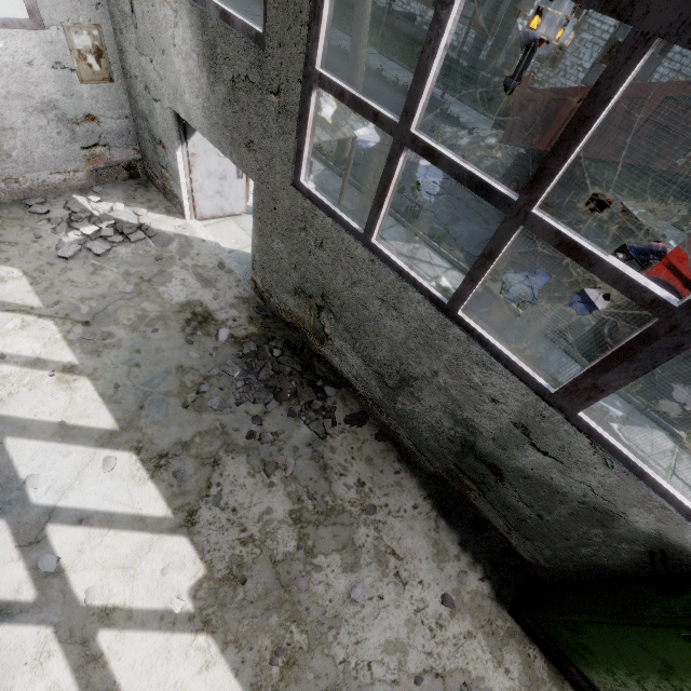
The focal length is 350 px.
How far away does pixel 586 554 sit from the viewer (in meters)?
3.75

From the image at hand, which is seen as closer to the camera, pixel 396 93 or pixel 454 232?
pixel 454 232

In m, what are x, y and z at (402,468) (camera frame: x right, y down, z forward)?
(0.87, 1.88, 5.31)

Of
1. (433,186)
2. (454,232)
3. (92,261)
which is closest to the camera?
(92,261)

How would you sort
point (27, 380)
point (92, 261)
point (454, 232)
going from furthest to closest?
point (454, 232) > point (92, 261) > point (27, 380)

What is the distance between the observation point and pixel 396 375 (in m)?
4.71

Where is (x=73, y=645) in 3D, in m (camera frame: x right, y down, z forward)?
(-2.69, 2.97, 3.43)

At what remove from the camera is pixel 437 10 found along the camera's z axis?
251cm

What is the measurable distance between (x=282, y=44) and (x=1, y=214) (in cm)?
644

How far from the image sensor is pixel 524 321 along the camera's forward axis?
8.34 meters

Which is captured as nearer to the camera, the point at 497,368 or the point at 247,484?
the point at 497,368

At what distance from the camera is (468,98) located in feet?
61.5

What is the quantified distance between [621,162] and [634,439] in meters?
6.54

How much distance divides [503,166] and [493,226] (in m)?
3.67

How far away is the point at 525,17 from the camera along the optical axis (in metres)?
19.8

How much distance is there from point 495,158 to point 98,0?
12.0 metres

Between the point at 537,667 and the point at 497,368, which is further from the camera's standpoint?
the point at 537,667

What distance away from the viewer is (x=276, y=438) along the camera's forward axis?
5129 mm

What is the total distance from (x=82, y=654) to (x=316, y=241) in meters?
5.11

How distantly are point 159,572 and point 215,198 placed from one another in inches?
268

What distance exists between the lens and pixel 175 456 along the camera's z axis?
15.3 ft

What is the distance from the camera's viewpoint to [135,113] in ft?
22.7

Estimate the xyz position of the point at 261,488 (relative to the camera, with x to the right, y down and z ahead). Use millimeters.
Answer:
(-1132, 1936, 4676)
